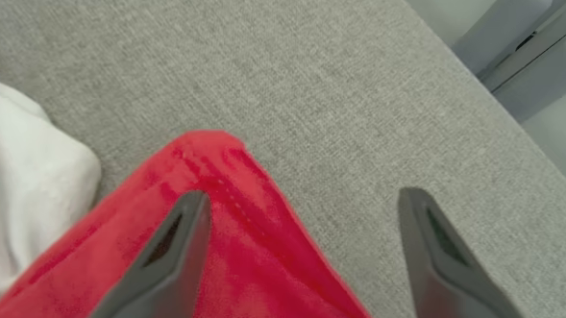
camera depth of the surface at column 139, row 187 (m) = 0.141
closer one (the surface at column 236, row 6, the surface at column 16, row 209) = surface at column 16, row 209
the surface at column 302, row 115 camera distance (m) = 0.186
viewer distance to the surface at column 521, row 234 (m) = 0.198
